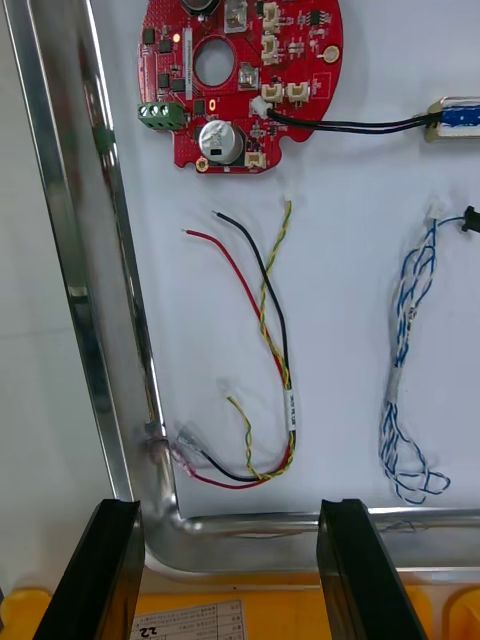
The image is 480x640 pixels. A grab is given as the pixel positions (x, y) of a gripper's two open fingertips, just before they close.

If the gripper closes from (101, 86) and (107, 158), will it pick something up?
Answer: No

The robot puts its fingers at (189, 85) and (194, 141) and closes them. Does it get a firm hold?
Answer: No

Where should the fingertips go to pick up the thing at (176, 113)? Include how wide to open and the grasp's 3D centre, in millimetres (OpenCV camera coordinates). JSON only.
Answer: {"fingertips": [[161, 79], [165, 155]], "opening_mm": 32, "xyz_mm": [-31, -91, 178]}

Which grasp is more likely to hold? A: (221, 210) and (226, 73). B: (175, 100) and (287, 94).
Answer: A

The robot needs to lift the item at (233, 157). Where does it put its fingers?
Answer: [[207, 185], [243, 101]]

